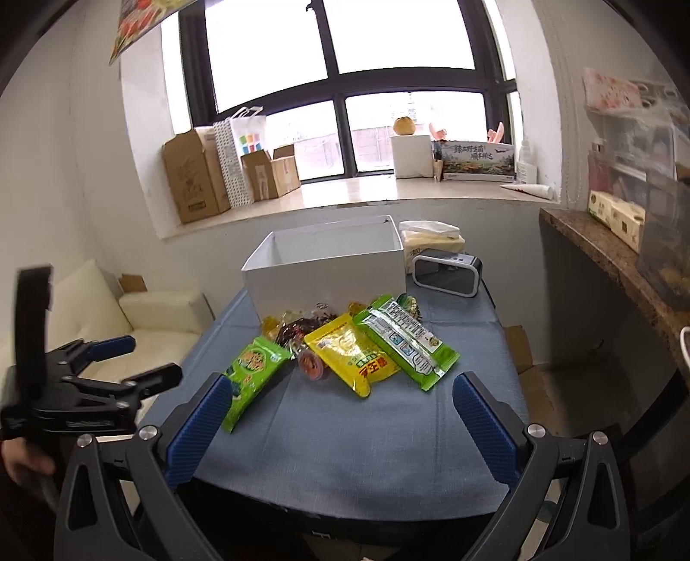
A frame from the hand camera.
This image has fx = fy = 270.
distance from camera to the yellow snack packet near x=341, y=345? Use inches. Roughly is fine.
About 15 inches.
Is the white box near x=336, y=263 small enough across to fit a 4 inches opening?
No.
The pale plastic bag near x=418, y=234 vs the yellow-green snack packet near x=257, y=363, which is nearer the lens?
The yellow-green snack packet.
